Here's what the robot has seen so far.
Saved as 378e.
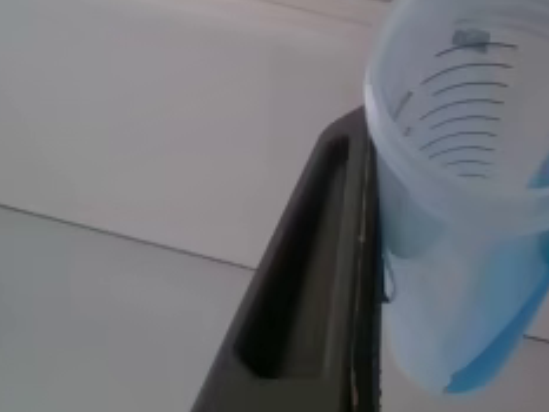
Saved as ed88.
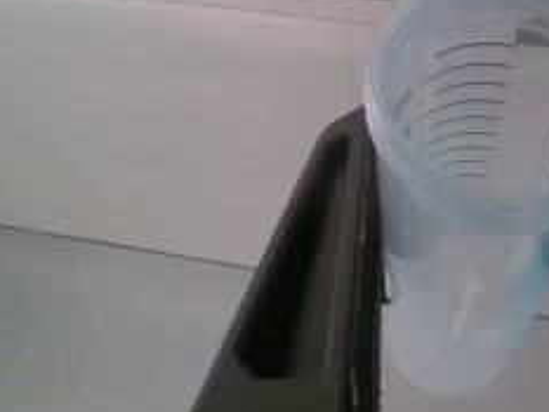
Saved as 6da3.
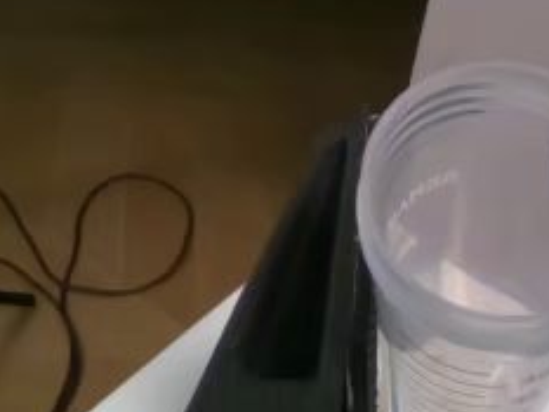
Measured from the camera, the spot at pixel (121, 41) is eighty-four inches away.
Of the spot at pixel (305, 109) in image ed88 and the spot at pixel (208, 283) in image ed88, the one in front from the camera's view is the spot at pixel (305, 109) in image ed88.
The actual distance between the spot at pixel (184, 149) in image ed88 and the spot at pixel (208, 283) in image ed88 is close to nine inches.
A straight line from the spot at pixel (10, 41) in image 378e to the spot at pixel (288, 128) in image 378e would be thirteen inches long.
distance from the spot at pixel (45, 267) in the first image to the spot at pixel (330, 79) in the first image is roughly twenty-one inches
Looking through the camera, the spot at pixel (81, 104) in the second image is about thirty-nine inches away.
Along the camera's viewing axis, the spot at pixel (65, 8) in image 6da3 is eighty-eight inches out.
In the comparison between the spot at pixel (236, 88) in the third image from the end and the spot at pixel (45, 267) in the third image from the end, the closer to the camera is the spot at pixel (236, 88) in the third image from the end.
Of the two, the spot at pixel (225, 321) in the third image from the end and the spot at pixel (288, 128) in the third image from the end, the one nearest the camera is the spot at pixel (288, 128) in the third image from the end.
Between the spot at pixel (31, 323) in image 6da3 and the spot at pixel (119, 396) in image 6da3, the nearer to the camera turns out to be the spot at pixel (119, 396) in image 6da3.
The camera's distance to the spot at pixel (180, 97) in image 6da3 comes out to seventy-seven inches.
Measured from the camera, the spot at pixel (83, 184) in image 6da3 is sixty-seven inches away.
